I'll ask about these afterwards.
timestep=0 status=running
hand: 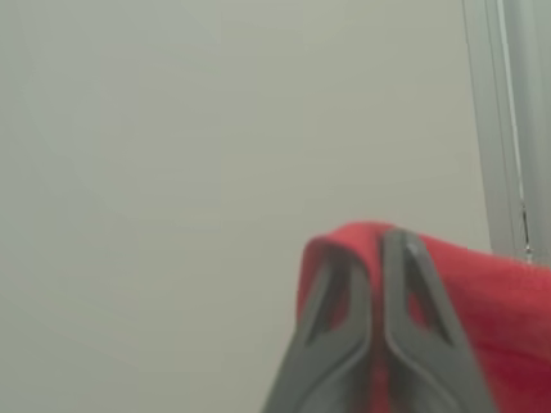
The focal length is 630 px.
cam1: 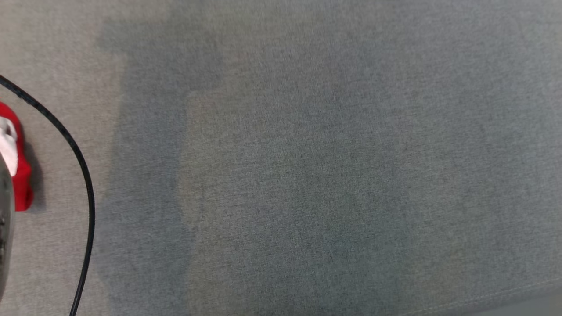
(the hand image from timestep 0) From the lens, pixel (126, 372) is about 0.356 m away.
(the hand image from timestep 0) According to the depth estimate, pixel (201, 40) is 0.359 m from the camera.
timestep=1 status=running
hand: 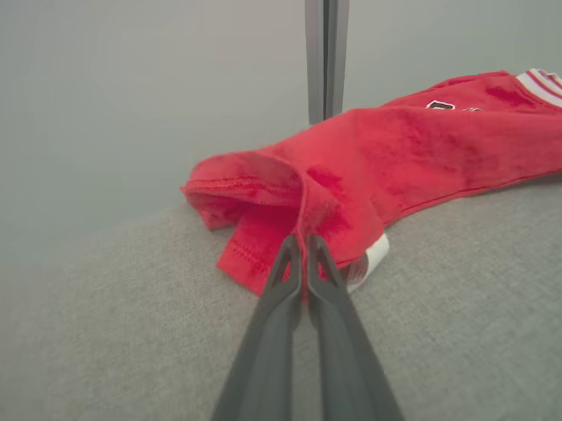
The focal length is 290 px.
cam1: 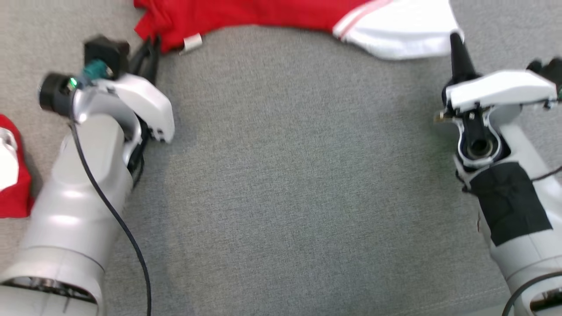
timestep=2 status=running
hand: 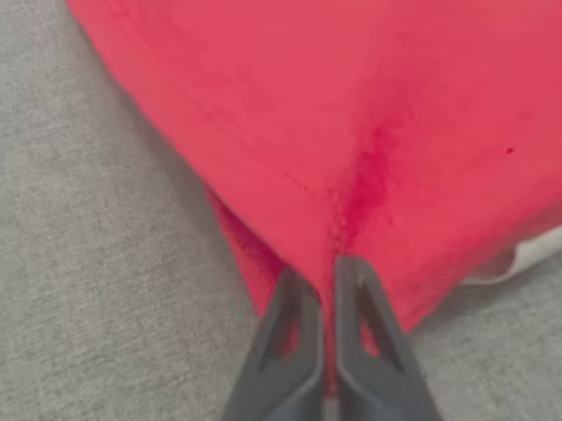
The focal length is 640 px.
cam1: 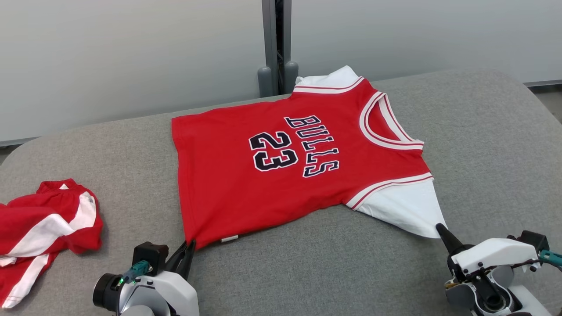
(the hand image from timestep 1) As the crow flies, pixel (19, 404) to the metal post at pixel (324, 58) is 0.466 m.
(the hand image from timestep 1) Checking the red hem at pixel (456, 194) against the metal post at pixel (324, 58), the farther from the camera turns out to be the metal post.
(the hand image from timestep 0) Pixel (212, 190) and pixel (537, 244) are 0.217 m apart.
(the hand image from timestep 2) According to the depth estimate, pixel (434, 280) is 0.121 m from the camera.
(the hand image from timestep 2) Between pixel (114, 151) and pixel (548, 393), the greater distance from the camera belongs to pixel (114, 151).
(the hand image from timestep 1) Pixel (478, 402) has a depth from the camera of 0.107 m.
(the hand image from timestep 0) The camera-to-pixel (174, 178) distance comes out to 0.358 m.
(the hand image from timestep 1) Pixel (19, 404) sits 0.135 m from the camera.
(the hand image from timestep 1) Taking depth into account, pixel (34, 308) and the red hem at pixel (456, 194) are 0.268 m apart.
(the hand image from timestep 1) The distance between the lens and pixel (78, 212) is 0.450 m.
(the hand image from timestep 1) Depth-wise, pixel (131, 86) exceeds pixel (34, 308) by 0.181 m.
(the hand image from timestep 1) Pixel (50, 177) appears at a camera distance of 0.400 m.
